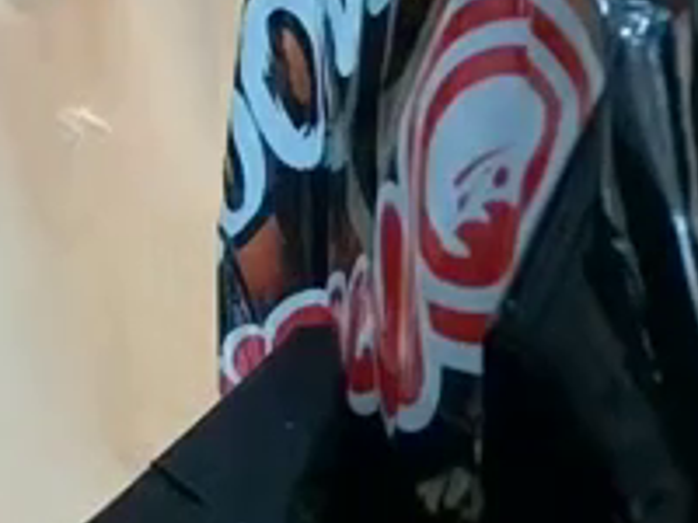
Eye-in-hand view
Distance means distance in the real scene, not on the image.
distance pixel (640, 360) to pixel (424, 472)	2.3 cm
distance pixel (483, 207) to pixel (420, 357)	1.3 cm
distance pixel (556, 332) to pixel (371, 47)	3.7 cm
